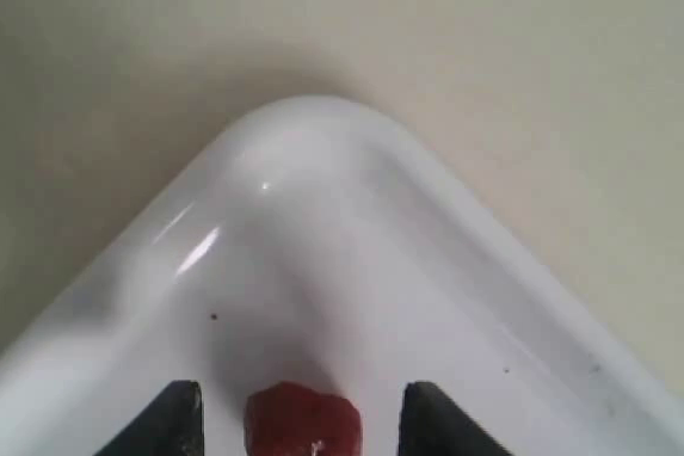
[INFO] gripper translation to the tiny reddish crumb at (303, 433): right: 0.1in, down: 0.3in, forward: 0.2in
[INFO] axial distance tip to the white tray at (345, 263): 1.2in
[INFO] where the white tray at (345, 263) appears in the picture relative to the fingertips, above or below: above
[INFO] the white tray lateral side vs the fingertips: right
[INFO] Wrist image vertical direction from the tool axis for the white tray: up
